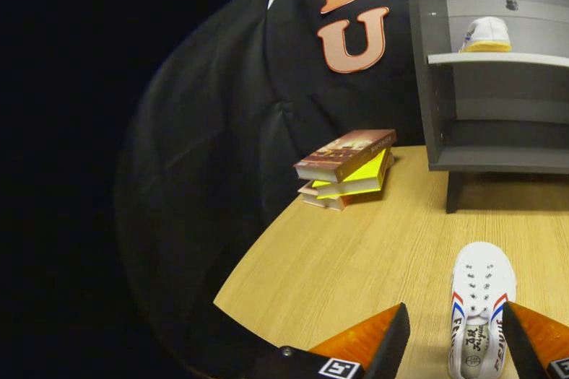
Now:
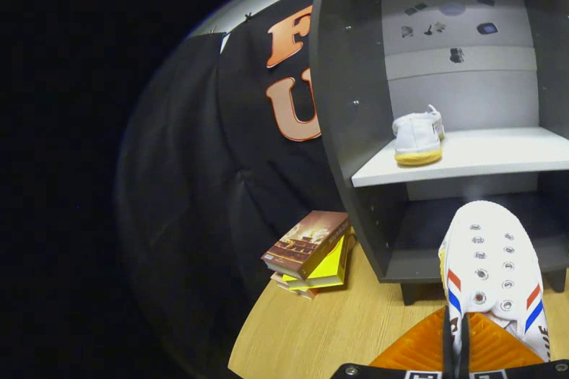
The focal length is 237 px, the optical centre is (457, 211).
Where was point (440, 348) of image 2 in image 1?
on the gripper
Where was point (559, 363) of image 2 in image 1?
on the gripper
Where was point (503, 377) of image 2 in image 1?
on the gripper
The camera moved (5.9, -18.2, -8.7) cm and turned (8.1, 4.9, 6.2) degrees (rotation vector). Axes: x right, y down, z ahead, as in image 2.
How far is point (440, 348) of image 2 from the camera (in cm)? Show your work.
In image 1: it moves with the camera, so can't triangulate
Depth by eye ≈ 9.7 cm
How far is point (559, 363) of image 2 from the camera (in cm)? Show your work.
In image 1: it moves with the camera, so can't triangulate
Depth by eye ≈ 6.8 cm
